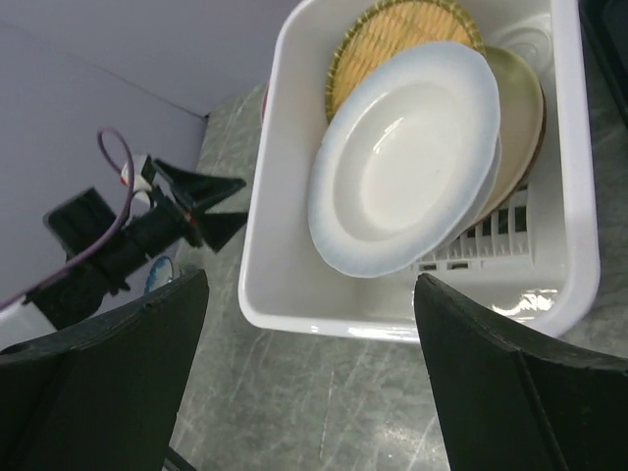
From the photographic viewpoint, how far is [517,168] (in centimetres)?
32.0

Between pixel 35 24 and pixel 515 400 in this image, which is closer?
pixel 515 400

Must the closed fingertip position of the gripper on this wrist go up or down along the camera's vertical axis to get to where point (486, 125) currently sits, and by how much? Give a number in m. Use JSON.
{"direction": "up", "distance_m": 0.092}

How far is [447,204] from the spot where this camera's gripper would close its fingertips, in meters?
0.161

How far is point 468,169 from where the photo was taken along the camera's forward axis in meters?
0.263

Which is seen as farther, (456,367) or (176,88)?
(176,88)

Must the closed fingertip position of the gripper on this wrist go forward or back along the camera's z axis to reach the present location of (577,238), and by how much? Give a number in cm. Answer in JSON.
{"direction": "forward", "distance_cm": 3.0}

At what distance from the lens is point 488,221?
1.198 ft

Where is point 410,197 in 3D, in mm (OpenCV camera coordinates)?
(78, -32, 338)

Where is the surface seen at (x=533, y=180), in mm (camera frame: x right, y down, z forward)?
(191, -48, 346)

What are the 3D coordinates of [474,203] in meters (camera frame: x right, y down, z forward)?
(0.105, -0.021, 0.264)

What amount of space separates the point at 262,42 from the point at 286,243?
44.8 centimetres

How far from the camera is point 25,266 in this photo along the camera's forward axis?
2.253 feet

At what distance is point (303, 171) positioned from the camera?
0.418 m

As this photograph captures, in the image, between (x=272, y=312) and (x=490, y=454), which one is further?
(x=272, y=312)

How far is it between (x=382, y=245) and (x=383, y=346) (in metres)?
0.166

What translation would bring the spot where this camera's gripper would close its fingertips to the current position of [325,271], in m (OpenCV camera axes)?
(0.009, 0.022, 0.269)

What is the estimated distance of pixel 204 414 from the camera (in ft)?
2.070

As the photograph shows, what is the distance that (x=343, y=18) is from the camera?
1.347 ft

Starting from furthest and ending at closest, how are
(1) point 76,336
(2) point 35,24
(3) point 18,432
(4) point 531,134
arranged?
(2) point 35,24 > (4) point 531,134 > (1) point 76,336 > (3) point 18,432

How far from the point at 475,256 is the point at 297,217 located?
18.0 centimetres

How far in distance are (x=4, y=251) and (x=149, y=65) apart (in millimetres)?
438

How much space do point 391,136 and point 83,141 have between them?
674 millimetres

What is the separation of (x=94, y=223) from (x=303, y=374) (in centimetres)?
31.9

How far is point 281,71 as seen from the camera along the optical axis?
1.375ft

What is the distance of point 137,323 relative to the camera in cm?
9.5

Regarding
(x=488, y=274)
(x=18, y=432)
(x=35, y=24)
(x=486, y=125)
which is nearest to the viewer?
(x=18, y=432)
